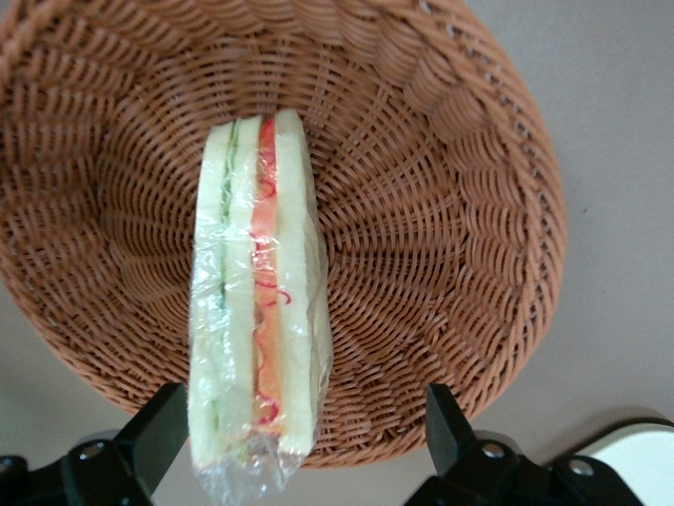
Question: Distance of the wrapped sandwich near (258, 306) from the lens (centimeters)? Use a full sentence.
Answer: From the lens, the wrapped sandwich near (258, 306) is about 16.6 cm away.

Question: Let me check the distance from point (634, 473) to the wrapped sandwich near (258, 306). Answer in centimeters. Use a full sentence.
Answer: The real-world distance between point (634, 473) and the wrapped sandwich near (258, 306) is approximately 32.8 cm.

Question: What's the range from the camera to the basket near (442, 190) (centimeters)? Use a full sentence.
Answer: The camera is separated from the basket near (442, 190) by 22.1 cm.

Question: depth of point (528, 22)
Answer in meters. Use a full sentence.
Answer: Looking through the camera, point (528, 22) is about 0.187 m away.

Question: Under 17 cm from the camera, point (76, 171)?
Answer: No

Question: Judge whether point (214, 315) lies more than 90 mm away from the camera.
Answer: Yes

